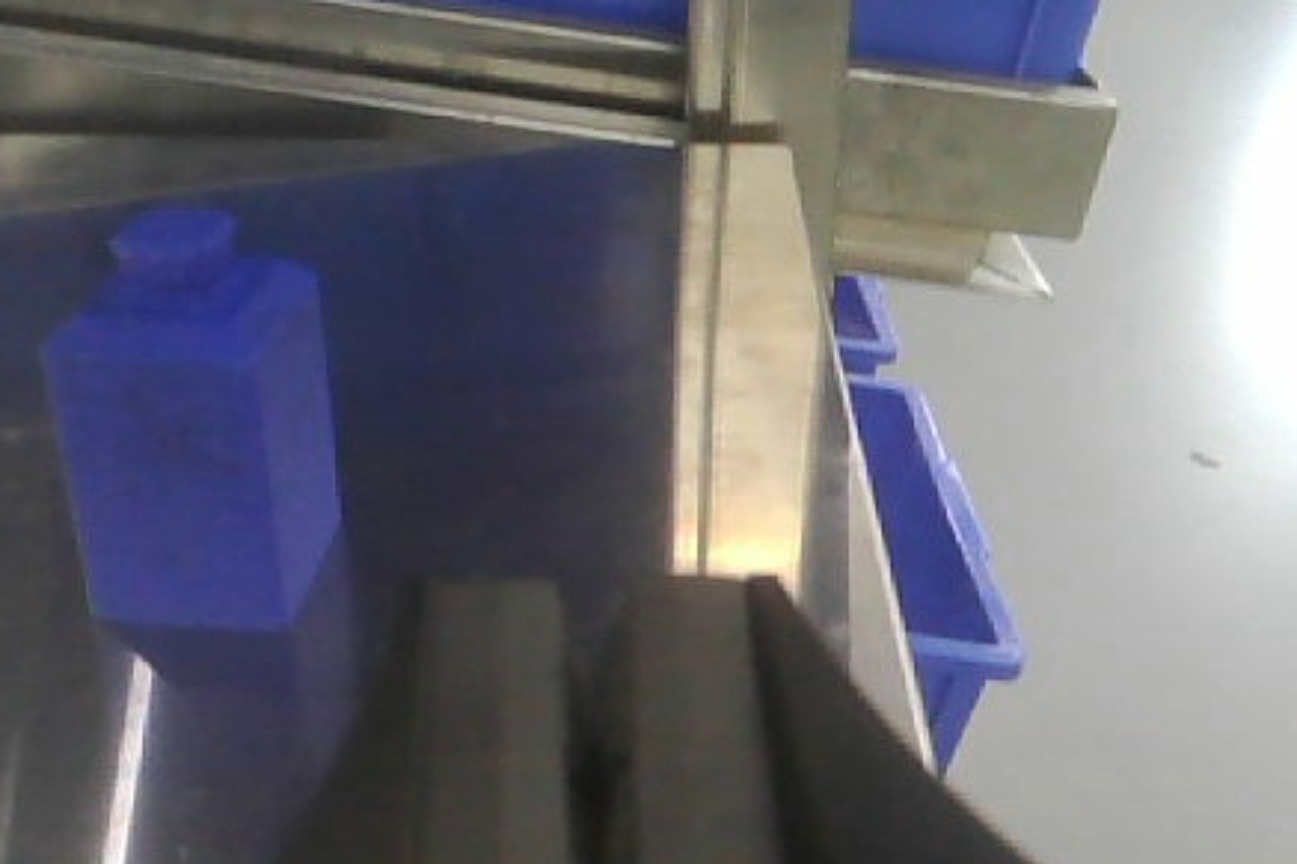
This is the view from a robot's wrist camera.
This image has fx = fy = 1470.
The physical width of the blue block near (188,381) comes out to 56 millimetres.
